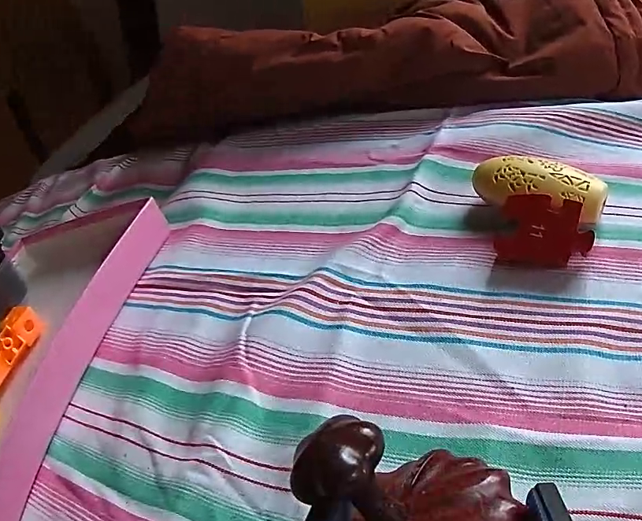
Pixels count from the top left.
Looking through the camera, the spot at 193,278 is about 0.28 metres away.
The depth of the spot at 157,116 is 0.45 metres.
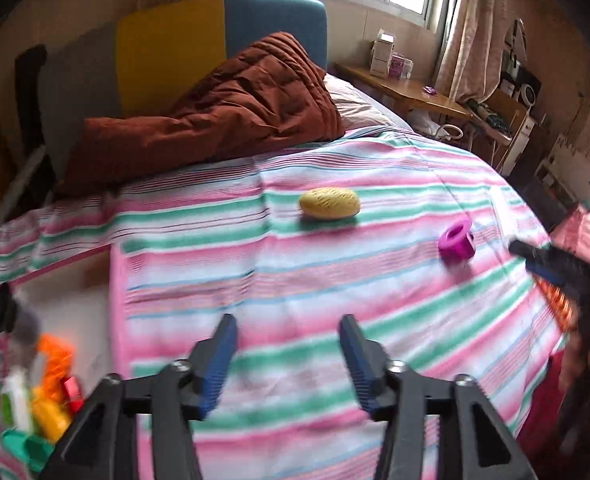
Looking through the camera, the spot at 146,99 is about 0.60 metres away.
The depth of the spot at 411,323 is 0.21 metres.
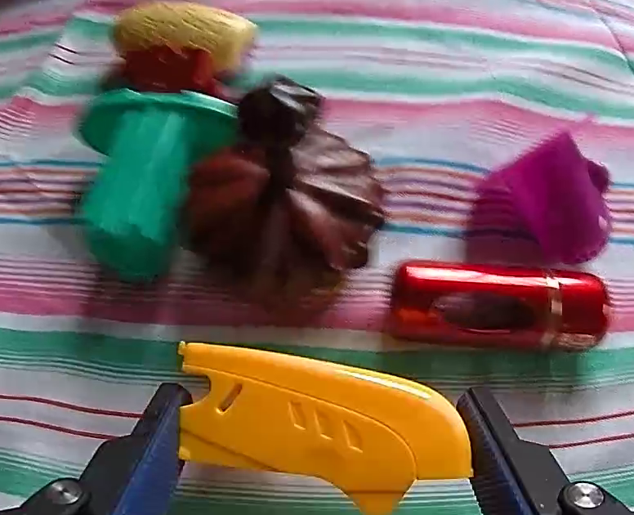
Looking through the camera, the spot at 608,47 is about 0.25 metres away.
The depth of the spot at 377,20 is 0.25 metres.
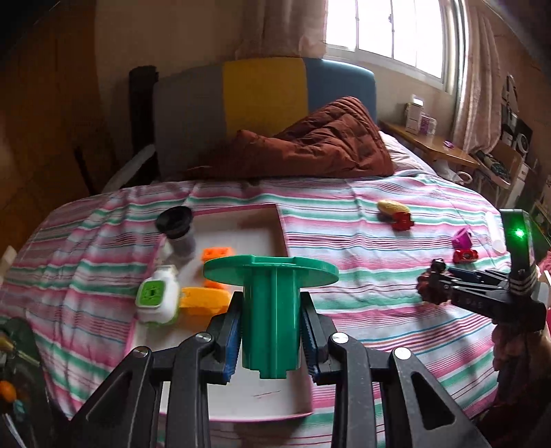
Looking through the camera, the spot at 203,308 is about 0.22 metres away.
The depth of the spot at 342,210 is 0.39 metres.
